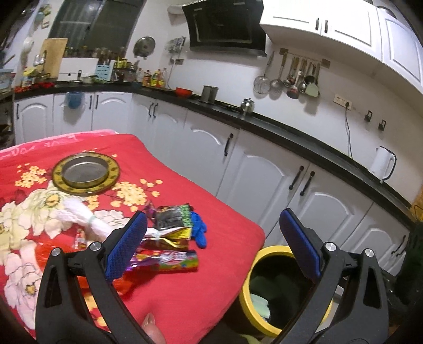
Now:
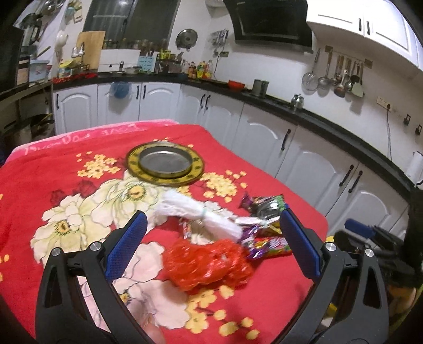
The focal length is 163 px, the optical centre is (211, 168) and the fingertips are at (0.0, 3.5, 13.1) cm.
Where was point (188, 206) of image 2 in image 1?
[78, 213]
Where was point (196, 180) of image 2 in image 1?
[107, 189]
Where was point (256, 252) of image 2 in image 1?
[131, 265]
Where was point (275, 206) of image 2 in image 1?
[179, 216]
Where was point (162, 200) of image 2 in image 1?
[64, 208]
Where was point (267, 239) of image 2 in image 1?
[158, 253]
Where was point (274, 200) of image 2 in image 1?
[178, 209]
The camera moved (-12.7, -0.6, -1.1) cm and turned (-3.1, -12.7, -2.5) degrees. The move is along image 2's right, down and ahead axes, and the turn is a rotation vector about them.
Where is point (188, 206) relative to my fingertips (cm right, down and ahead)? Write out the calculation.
Same point in image 1: (78, 213)
Lens distortion: too large to triangulate
Estimated depth ≈ 23.9 cm
Right of the camera ≈ -3.5 cm
Down from the camera ≈ 5.7 cm
Offset = (right, down, depth) - fingertips = (-3.5, 5.7, 23.9) - (0.0, 3.5, 13.1) = (-3.5, 2.2, 10.8) cm
Between the fingers? no
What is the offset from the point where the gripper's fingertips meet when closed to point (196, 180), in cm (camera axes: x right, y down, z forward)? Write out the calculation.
Same point in image 1: (107, 189)
Lens distortion: too large to triangulate
Estimated depth ≈ 37.1 cm
Right of the camera = (x - centre x) * depth / focal length = (196 - 211) * 37.1 / 163 = -3.4 cm
Down from the camera = (y - centre y) * depth / focal length = (180 - 168) * 37.1 / 163 = 2.7 cm
Offset = (right, down, depth) - fingertips = (-3.4, 2.7, 37.1) - (0.0, 3.5, 13.1) = (-3.4, -0.8, 24.0) cm
Between the fingers? no
